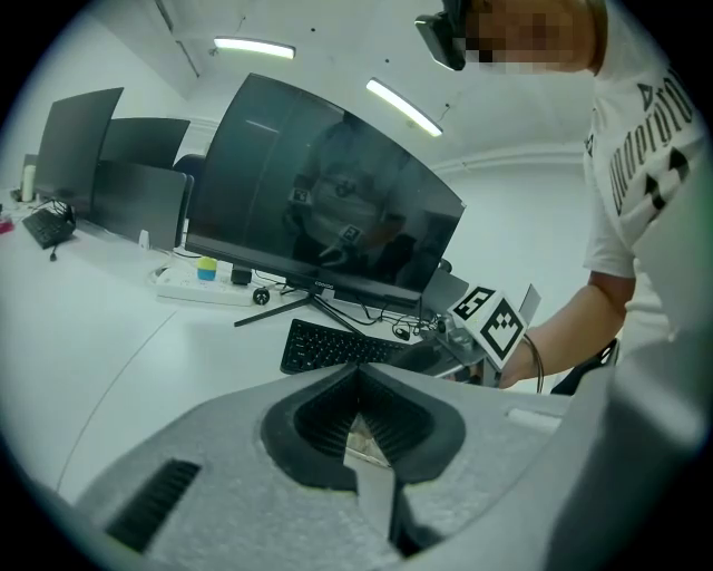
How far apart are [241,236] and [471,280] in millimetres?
2584

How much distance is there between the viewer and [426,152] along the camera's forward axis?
107.86 inches

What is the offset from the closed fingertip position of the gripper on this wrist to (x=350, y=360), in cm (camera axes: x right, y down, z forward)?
(-2.0, 9.9, 19.8)

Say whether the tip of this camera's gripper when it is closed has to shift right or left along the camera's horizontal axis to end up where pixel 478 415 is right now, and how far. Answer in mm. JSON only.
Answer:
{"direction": "right", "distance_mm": 33}

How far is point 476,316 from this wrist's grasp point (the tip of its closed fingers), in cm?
13.5

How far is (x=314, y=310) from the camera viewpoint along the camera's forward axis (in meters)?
0.46

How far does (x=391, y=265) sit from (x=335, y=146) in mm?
299

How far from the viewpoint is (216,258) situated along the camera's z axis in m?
0.28

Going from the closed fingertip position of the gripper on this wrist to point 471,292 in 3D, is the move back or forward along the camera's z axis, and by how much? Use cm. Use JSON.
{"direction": "forward", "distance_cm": 9.8}

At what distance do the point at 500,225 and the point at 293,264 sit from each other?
2.67m

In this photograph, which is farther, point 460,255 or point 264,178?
point 460,255

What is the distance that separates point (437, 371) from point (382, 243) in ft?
0.98

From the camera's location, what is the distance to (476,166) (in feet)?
6.71

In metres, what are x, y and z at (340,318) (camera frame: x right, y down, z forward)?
(-0.044, 0.099, 0.451)

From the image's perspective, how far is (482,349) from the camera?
0.499 ft

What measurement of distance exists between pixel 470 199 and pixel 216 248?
321.2 cm

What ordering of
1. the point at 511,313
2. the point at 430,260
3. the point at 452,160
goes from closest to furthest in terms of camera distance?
the point at 511,313
the point at 430,260
the point at 452,160

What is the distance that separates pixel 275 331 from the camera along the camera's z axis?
1.051 feet

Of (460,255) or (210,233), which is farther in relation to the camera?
(460,255)

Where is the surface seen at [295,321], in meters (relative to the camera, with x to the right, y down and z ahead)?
(-0.133, 0.087, 0.352)

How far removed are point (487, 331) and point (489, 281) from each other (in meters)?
2.35

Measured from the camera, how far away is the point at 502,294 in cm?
15.3

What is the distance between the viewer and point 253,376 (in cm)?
21.0

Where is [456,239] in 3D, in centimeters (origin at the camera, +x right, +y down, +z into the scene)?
(160.9, -69.6, 244.8)

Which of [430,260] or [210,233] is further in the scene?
[430,260]

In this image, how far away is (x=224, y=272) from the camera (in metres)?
0.38

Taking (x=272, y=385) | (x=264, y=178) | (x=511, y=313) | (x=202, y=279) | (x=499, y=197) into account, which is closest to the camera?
(x=272, y=385)
